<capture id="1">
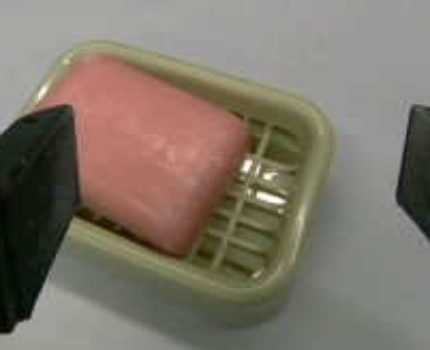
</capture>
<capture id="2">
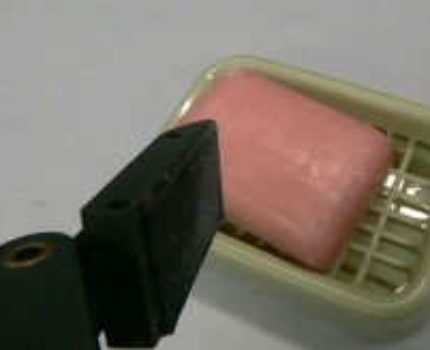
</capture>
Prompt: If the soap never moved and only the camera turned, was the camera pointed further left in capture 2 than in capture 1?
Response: Yes.

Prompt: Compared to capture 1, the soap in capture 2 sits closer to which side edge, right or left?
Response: Right.

